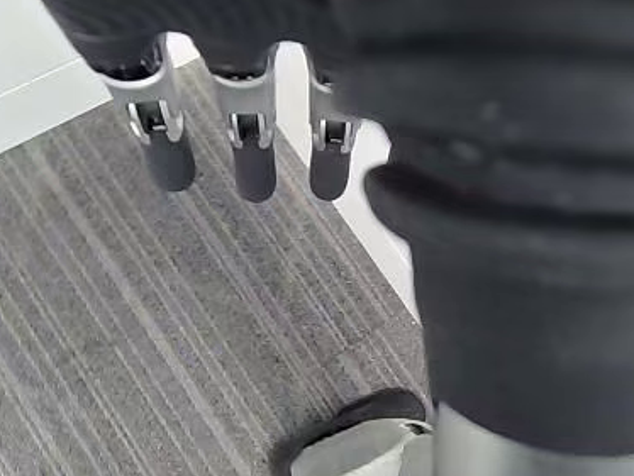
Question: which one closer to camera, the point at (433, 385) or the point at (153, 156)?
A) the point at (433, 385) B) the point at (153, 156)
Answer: A) the point at (433, 385)

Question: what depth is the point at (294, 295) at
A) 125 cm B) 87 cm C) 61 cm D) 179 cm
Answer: C) 61 cm

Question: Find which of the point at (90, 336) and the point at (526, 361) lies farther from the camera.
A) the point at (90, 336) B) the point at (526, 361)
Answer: A) the point at (90, 336)

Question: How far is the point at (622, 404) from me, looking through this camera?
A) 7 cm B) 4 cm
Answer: A) 7 cm

